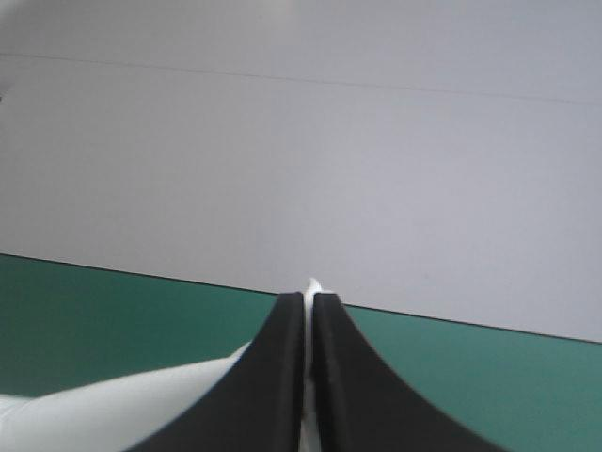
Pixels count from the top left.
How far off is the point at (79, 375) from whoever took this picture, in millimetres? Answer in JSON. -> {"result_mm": 351}
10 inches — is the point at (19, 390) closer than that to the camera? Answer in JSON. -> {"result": false}
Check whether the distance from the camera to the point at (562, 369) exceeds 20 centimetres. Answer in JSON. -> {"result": true}
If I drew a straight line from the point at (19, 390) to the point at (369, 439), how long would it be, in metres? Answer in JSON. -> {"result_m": 0.369}
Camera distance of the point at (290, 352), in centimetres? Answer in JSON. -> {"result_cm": 8.8}
